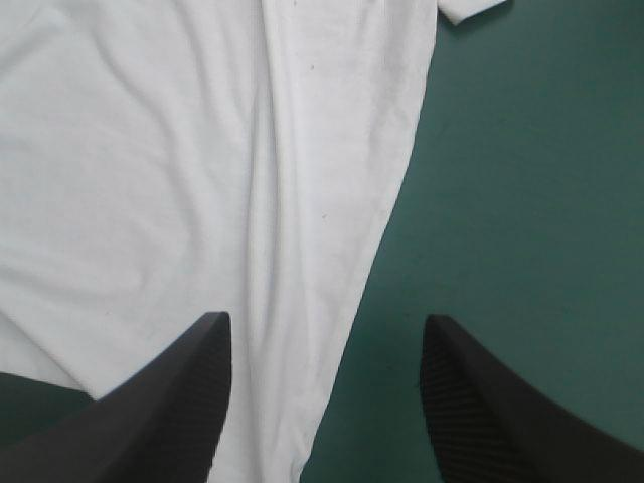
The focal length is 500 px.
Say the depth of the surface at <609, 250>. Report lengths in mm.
About 312 millimetres
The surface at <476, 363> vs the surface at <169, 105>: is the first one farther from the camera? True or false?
False
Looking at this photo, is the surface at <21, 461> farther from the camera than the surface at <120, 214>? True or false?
False
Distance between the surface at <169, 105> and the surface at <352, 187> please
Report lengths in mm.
About 145 millimetres
